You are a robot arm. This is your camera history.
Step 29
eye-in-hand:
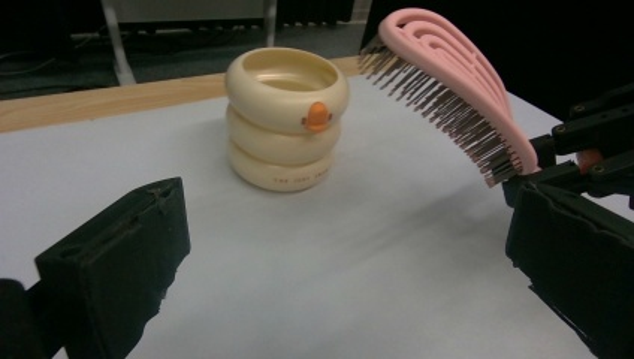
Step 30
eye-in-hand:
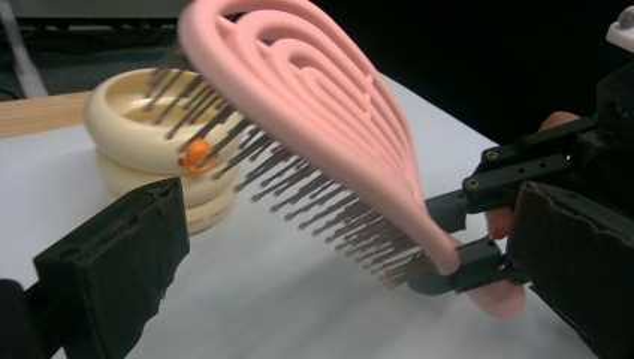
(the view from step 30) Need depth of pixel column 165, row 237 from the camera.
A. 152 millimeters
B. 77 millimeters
B.
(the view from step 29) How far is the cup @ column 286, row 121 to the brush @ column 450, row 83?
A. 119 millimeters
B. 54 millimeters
A.
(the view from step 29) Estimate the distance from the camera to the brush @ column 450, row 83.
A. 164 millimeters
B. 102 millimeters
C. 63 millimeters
A.
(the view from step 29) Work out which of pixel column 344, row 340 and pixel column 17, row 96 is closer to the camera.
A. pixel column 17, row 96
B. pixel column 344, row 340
B.
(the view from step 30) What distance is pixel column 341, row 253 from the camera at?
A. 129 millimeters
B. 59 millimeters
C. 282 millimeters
C.
